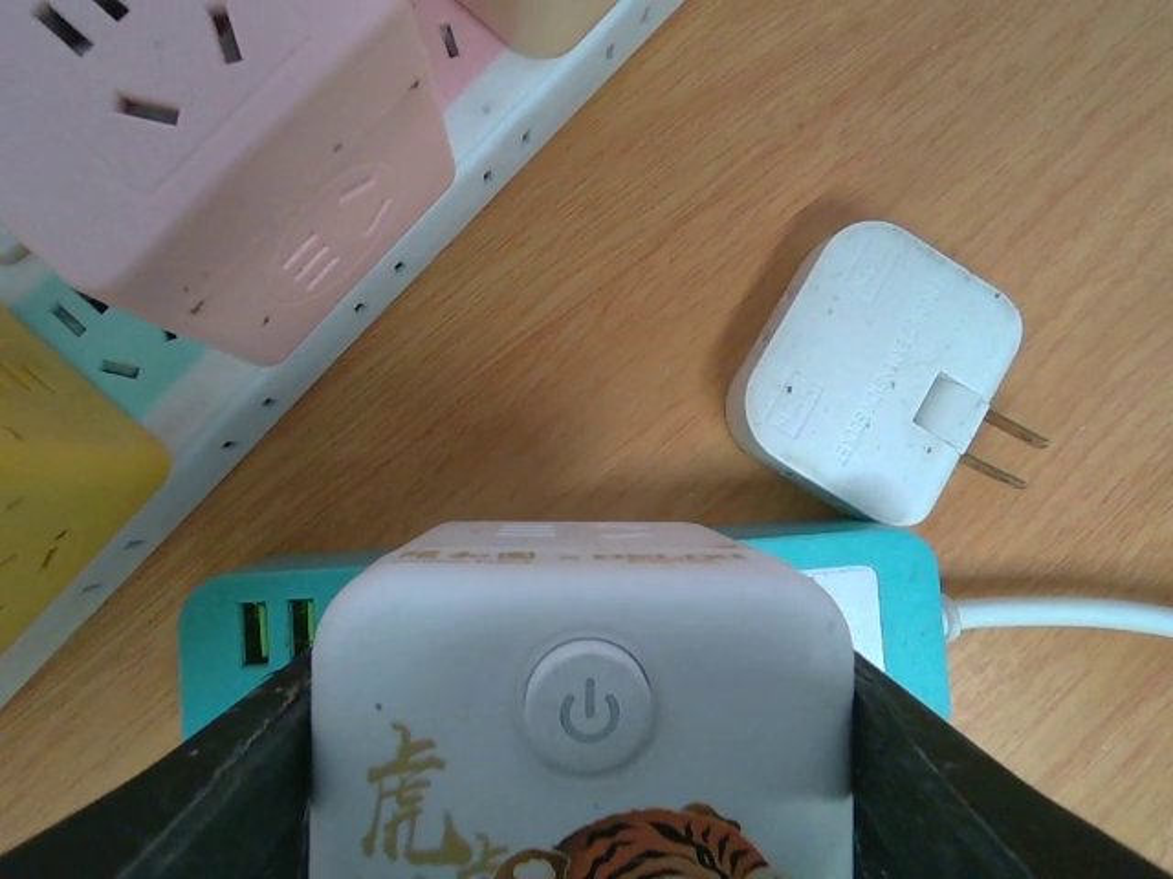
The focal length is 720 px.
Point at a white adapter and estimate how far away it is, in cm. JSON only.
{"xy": [866, 385], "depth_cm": 16.9}
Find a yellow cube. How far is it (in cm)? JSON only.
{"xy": [83, 467], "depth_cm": 11.3}
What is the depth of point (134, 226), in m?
0.088
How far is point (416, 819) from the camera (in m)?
0.069
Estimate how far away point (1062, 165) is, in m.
0.194
